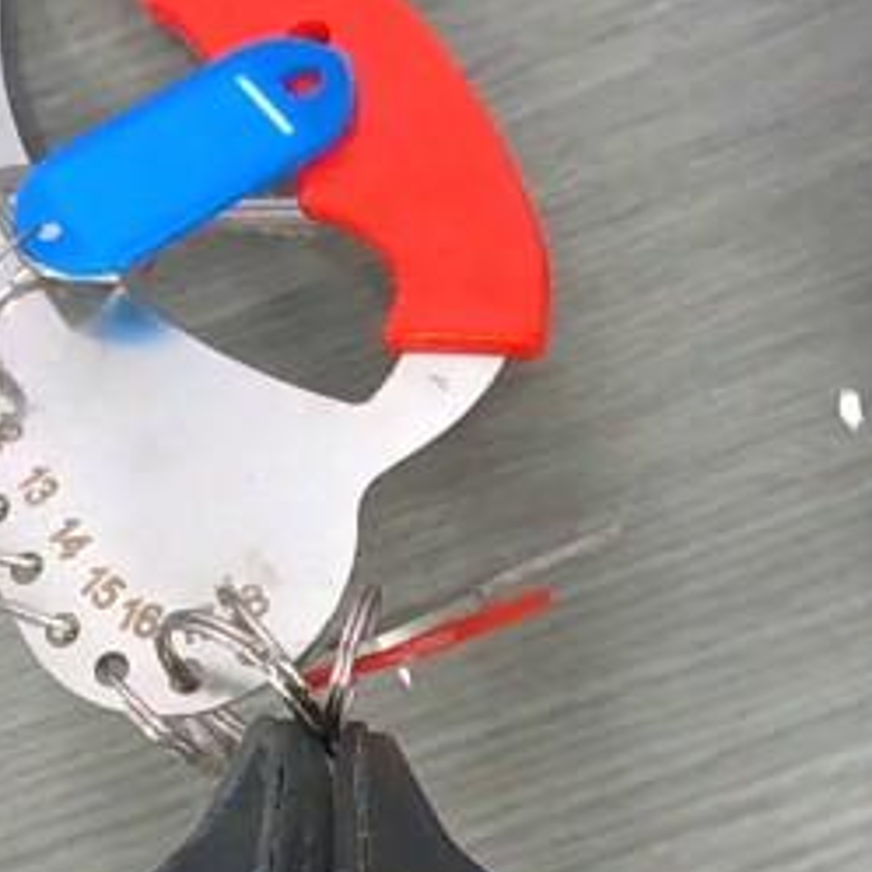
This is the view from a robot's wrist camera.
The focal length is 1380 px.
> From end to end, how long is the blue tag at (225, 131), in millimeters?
~48 mm
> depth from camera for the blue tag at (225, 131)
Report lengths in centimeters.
~17.5 cm
